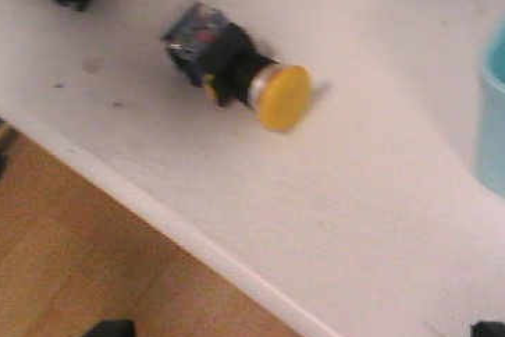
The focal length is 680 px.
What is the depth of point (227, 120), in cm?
38.0
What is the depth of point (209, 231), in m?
0.36
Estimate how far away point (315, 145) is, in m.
0.37
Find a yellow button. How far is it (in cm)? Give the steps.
Location: (284, 99)
Opposite edges: (268, 127), (303, 68)
Apparent span = √((303 - 268)² + (127 - 68)²) = 69 px
Real span ≈ 3.6 cm
Depth = focal length × real span / apparent span = 680 × 3.6 / 69 = 35.5 cm
